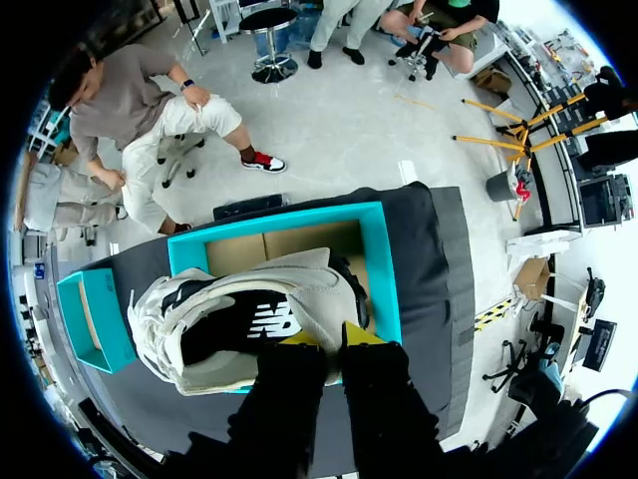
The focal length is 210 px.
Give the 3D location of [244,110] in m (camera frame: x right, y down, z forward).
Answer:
(-0.654, -0.981, 1.185)

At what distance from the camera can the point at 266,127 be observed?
3.947 feet

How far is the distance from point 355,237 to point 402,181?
1032mm

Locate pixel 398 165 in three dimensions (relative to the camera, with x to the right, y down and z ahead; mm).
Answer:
(432, -549, 1310)

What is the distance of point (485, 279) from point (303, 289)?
5.997 feet

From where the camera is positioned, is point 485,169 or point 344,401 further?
point 485,169

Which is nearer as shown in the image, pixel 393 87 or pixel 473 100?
pixel 393 87

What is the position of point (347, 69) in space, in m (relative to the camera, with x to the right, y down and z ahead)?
(0.104, -1.475, 1.293)

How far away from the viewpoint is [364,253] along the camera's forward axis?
18.03 inches

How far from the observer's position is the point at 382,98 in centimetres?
131.9

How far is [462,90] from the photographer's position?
1450mm

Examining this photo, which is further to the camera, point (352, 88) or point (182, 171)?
point (352, 88)

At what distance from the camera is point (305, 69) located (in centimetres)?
124.9

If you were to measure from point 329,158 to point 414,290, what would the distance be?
3.430ft

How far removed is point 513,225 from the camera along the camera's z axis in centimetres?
145.3

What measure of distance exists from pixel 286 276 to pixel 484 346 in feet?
6.904

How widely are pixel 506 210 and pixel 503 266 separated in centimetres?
52.8

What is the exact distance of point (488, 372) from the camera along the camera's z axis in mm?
1404

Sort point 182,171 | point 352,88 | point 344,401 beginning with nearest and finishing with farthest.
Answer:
point 344,401, point 182,171, point 352,88

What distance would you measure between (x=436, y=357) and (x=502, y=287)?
1.557m

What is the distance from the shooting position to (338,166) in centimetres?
125.7

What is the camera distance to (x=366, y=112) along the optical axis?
1296 millimetres

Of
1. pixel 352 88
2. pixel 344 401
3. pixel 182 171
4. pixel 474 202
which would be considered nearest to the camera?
pixel 344 401
